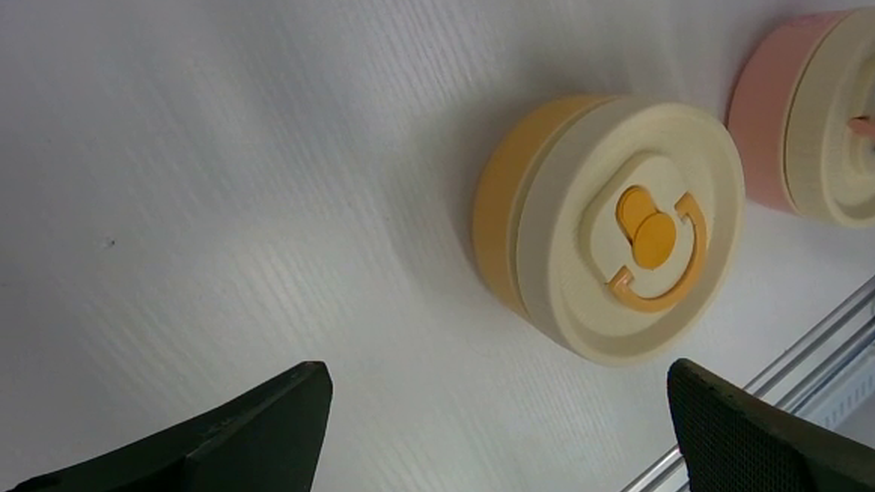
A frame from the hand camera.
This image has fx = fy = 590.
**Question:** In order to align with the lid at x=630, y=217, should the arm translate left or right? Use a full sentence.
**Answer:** To center on the lid at x=630, y=217, the arm must translate right.

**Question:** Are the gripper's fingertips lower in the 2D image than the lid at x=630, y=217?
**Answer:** Yes.

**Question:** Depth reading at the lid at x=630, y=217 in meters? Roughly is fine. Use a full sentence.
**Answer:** The range from the camera to the lid at x=630, y=217 is 0.24 m.

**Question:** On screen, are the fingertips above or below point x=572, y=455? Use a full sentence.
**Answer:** The fingertips appear above point x=572, y=455 in the 2D image.

